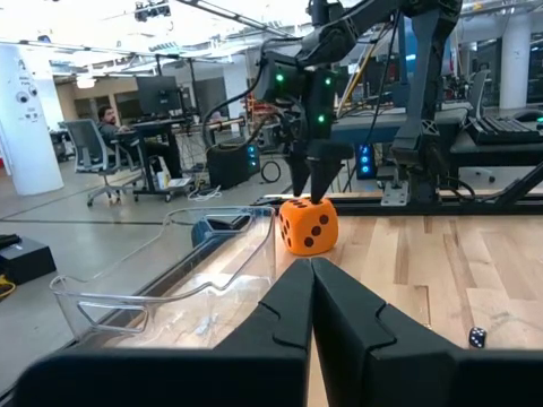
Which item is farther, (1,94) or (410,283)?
(1,94)

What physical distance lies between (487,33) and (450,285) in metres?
5.093

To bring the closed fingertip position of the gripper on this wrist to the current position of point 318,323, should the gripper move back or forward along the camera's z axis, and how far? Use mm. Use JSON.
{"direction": "back", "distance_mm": 21}

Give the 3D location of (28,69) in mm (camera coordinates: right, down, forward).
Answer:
(-3109, -1718, 4722)

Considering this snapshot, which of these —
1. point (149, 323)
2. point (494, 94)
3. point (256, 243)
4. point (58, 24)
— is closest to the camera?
point (149, 323)

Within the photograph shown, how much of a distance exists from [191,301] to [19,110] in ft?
17.688

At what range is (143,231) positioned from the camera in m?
3.616

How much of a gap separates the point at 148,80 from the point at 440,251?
456.7 centimetres

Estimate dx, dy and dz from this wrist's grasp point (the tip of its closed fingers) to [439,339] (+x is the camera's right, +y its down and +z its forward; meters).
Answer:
(0.016, 0.002, -0.050)

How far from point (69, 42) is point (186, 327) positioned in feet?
19.082

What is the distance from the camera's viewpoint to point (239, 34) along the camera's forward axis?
17.454 feet

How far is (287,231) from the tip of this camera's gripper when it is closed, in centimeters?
49.9

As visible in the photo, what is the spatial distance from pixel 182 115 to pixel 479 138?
13.735ft

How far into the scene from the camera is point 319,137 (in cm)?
58.2

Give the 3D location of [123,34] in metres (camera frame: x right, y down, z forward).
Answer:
(-2.072, -2.376, 5.172)

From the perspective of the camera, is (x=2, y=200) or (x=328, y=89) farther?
(x=2, y=200)

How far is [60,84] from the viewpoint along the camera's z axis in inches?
215.21

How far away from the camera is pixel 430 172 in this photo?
2.288 feet

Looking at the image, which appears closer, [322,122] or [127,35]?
[322,122]

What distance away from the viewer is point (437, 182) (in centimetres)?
70.8

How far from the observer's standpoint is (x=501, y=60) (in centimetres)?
443.4

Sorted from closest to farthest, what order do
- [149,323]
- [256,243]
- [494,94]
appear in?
[149,323], [256,243], [494,94]

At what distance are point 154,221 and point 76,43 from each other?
3.039m

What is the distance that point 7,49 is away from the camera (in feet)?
14.905

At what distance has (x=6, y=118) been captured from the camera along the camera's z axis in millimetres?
4618

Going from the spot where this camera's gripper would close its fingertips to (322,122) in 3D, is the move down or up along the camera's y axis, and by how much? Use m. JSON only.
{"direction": "up", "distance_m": 0.147}

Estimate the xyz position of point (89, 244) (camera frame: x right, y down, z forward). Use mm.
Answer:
(-1694, 387, 3433)
